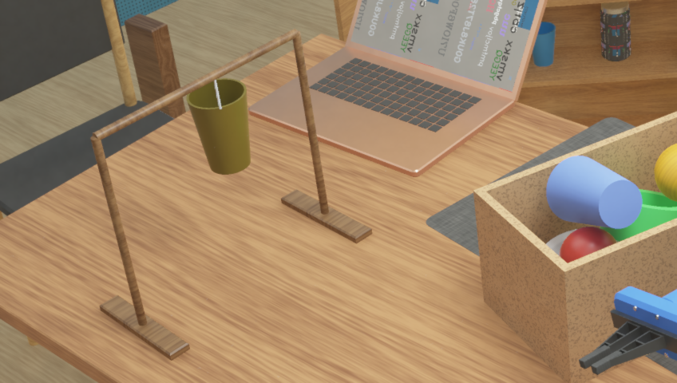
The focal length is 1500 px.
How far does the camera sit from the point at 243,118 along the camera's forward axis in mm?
1929

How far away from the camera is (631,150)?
1876mm

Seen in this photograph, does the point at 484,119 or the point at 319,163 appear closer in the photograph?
the point at 319,163

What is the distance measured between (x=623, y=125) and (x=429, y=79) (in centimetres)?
33.2

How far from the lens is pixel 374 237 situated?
6.718ft

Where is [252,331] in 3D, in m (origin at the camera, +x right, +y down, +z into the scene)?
(-0.109, 0.178, 1.910)

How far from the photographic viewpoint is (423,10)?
240.0 cm

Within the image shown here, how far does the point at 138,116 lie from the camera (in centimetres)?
180.6

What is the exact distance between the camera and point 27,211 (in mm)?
2217

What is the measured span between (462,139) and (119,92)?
7.747ft

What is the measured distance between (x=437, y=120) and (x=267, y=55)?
2.272 m

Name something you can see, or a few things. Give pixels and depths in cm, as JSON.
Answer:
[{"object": "cup", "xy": [223, 124], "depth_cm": 191.3}]

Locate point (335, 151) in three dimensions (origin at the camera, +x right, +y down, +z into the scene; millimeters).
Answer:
(-4, -60, 2247)

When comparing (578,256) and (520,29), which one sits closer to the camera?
(578,256)

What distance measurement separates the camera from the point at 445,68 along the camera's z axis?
93.15 inches

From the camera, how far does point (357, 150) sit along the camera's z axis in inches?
87.40

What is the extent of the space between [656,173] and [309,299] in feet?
1.549

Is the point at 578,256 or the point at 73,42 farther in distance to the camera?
the point at 73,42
